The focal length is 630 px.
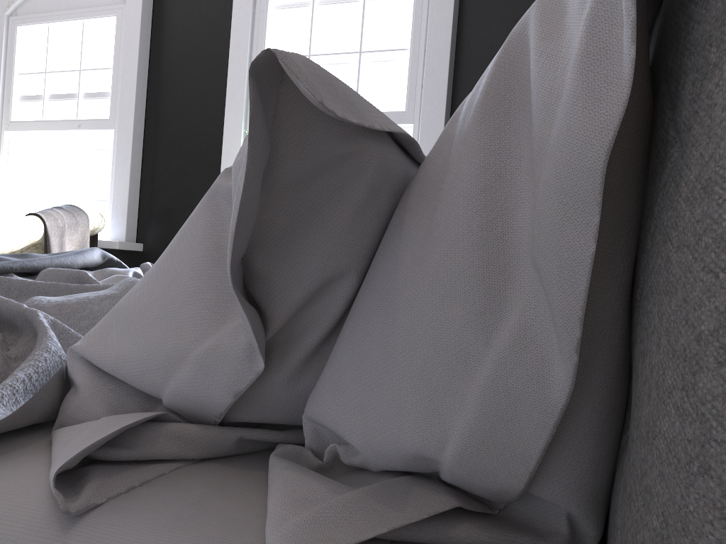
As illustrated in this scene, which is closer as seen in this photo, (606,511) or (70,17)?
(606,511)

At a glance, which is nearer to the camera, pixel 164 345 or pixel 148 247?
pixel 164 345

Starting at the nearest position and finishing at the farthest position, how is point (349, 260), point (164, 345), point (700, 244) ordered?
point (700, 244), point (349, 260), point (164, 345)

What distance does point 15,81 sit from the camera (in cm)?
605

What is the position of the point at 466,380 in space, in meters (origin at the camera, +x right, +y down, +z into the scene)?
(0.08, 0.08, 0.50)

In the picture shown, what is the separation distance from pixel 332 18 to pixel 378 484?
4.82m

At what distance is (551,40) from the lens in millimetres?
450

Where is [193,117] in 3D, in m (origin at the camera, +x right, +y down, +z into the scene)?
(-1.45, -1.43, 5.38)

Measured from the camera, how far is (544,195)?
431 millimetres

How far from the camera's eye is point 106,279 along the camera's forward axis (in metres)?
1.81

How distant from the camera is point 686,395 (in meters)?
0.32

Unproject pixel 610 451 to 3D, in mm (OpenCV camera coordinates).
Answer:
(199, 135, 507)

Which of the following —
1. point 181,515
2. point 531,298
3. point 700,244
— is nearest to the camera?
point 700,244

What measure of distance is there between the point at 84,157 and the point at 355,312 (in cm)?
590

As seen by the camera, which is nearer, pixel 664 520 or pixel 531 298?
pixel 664 520

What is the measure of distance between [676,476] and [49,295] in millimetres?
1374

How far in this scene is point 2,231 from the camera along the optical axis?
394 cm

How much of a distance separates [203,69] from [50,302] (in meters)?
4.65

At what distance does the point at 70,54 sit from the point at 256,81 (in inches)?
246

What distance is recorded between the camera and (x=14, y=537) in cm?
51

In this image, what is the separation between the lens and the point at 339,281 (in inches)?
24.9

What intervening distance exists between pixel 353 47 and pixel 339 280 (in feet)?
14.7

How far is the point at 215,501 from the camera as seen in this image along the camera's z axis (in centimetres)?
57
